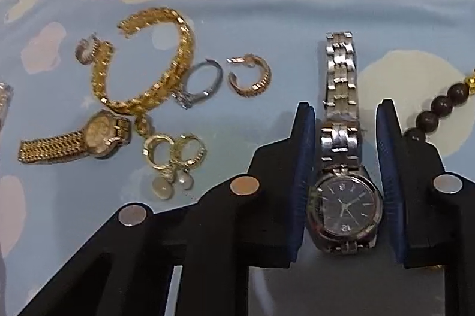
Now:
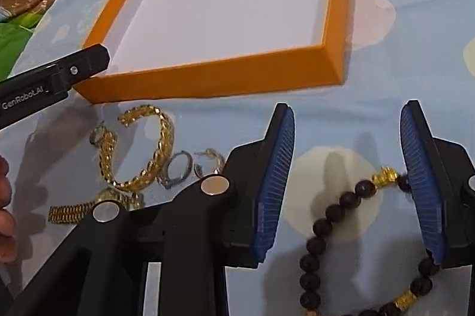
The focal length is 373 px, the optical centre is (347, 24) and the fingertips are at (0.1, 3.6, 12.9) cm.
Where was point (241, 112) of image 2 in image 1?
[287, 14]
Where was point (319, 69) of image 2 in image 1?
out of view
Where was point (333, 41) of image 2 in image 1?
out of view
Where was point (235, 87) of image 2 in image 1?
out of view
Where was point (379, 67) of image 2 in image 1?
out of view
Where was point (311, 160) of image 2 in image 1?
[387, 65]
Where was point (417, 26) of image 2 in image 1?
out of view
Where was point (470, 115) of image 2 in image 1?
out of view
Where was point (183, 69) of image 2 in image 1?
out of view
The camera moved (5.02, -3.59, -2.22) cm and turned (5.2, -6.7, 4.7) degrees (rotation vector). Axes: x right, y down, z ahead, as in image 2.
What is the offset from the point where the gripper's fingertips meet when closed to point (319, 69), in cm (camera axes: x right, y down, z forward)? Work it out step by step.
Match in image 1: out of view, so can't triangulate
Depth by eye ≈ 17.9 cm
Right of the camera = (x - centre x) × depth / focal length = (319 - 347) × 17.9 / 373 = -1.3 cm
Down from the camera = (y - centre y) × depth / focal length = (69 - 24) × 17.9 / 373 = 2.2 cm
Offset = (right, down, depth) - fingertips = (-1.3, 2.2, 17.9) - (0.1, 3.6, 12.9) = (-1.4, -1.4, 5.0) cm
Between the fingers? no
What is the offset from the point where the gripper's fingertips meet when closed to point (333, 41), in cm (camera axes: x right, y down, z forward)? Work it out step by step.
Match in image 1: out of view, so can't triangulate
Depth by eye ≈ 18.4 cm
Right of the camera = (x - centre x) × depth / focal length = (333 - 347) × 18.4 / 373 = -0.7 cm
Down from the camera = (y - centre y) × depth / focal length = (41 - 24) × 18.4 / 373 = 0.8 cm
Offset = (right, down, depth) - fingertips = (-0.7, 0.8, 18.4) - (0.1, 3.6, 12.9) = (-0.8, -2.8, 5.5) cm
Between the fingers? no
